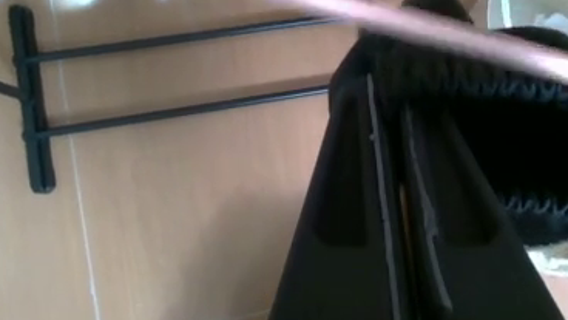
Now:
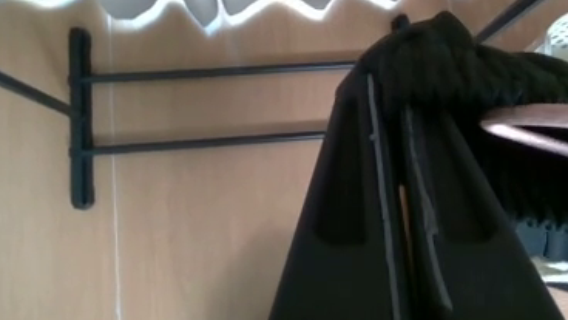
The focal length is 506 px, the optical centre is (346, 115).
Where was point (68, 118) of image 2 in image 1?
[18, 101]
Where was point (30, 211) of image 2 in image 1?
out of view
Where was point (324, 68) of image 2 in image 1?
[283, 27]
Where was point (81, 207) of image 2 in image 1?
[41, 191]
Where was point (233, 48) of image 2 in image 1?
[187, 8]
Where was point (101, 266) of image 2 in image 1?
[70, 249]
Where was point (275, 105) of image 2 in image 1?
[235, 69]
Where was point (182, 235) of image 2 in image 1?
[151, 210]
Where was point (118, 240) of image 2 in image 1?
[85, 221]
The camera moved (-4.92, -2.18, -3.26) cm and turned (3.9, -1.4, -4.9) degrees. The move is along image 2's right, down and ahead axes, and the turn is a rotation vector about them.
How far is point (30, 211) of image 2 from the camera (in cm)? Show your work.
Match in image 1: out of view, so can't triangulate
Depth by eye ≈ 105.0 cm
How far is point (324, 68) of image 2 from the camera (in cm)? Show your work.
Match in image 1: (283, 27)
Lens distortion: small
With the camera's turn undone = (283, 27) rotated by (-3.9, 1.4, 4.9) degrees = (302, 58)
Shift in x = 302 − 324 = -22 px
Pixels from centre = 302 − 346 = -44 px
Depth = (focal length × move right − pixels from centre × move ahead) ÷ shift = (506 × (-4.92) − (-44) × (-3.26)) ÷ (-22) = (-2489.52 − 143.44) ÷ (-22) = -2632.96 ÷ (-22) = 119.7 cm
